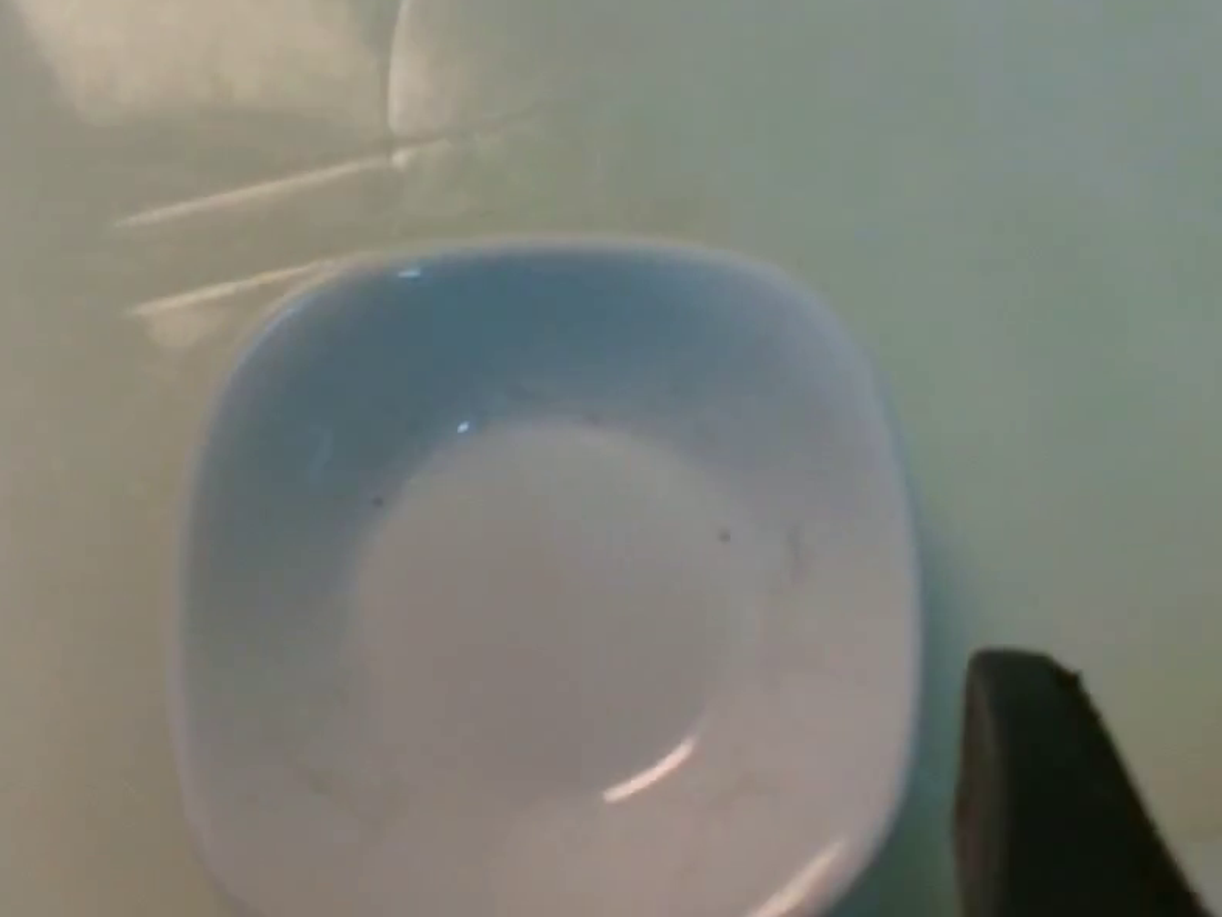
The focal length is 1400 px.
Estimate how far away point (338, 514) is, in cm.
25.0
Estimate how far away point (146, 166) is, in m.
0.28
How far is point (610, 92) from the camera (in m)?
0.28
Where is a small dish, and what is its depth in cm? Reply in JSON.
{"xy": [549, 627], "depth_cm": 25.2}
